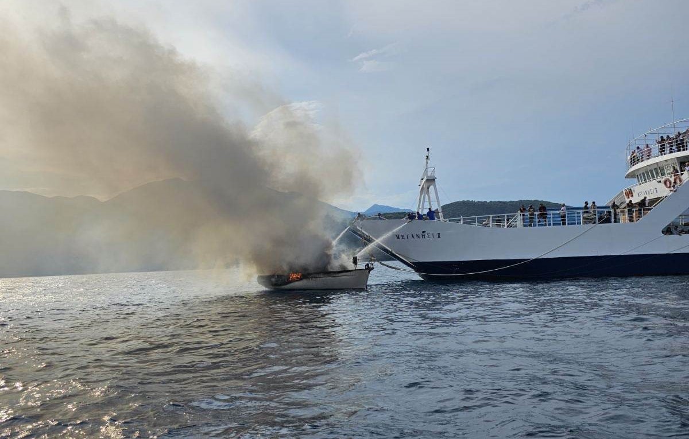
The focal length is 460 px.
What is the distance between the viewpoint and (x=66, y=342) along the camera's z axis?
18719mm

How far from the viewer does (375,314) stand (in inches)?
926

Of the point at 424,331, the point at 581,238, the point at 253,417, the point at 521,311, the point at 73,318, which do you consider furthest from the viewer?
the point at 581,238

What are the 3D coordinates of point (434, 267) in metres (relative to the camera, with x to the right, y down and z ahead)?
(7.99, 4.29, 40.56)

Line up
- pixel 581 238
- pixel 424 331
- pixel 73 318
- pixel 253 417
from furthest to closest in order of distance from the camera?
1. pixel 581 238
2. pixel 73 318
3. pixel 424 331
4. pixel 253 417

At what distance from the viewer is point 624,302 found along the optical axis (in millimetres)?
23609

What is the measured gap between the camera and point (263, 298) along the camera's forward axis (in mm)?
34969

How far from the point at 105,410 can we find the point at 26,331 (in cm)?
1744

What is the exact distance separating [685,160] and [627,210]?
26.9 ft

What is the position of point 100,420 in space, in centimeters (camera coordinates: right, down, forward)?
(-473, 392, 886)

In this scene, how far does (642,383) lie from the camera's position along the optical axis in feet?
33.9

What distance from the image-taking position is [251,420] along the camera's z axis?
8562 mm

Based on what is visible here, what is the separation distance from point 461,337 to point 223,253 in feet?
95.5

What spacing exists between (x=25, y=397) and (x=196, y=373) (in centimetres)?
382

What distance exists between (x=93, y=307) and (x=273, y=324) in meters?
24.3

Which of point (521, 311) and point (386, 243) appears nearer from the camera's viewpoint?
point (521, 311)

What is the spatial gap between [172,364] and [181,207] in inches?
1056

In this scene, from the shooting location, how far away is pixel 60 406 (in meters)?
9.88

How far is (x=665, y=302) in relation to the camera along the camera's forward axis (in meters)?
23.1

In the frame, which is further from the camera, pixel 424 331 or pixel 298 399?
pixel 424 331

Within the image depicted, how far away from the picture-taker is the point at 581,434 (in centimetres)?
765

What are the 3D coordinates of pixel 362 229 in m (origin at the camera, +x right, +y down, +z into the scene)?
(1.59, 0.89, 41.38)

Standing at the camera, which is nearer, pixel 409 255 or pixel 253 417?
pixel 253 417
